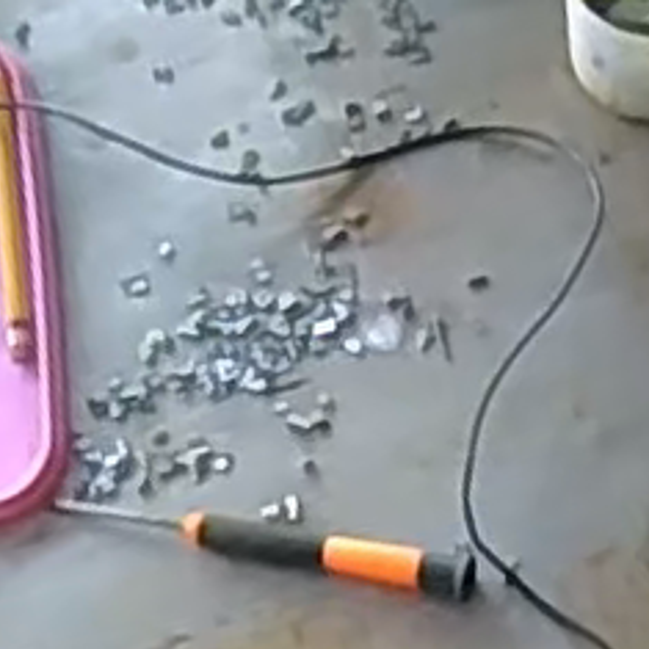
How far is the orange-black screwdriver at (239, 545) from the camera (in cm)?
55.8
